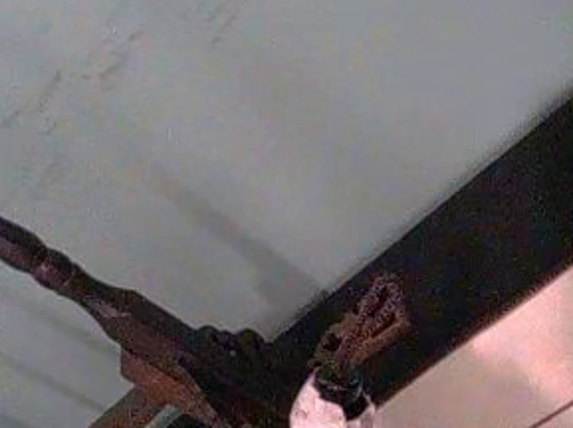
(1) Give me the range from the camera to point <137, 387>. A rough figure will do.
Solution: That's 29 cm.
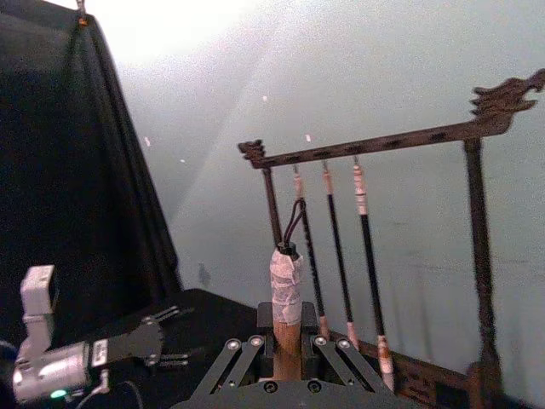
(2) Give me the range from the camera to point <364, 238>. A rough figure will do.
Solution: That's 35 cm.
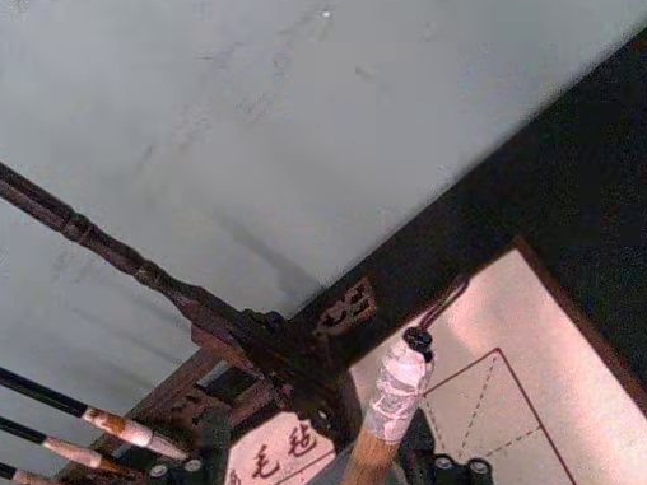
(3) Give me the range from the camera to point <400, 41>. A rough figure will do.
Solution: That's 33 cm.
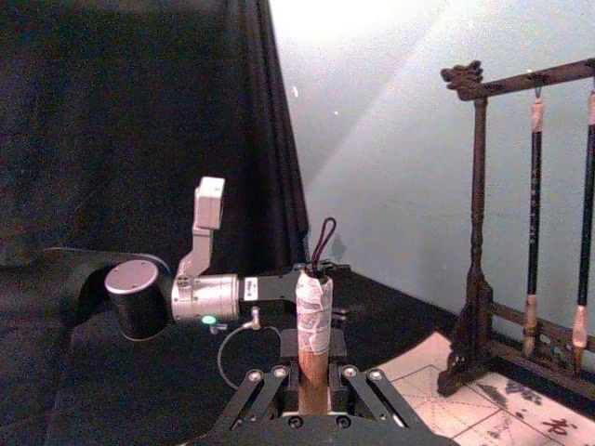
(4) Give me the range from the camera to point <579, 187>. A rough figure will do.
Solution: That's 42 cm.
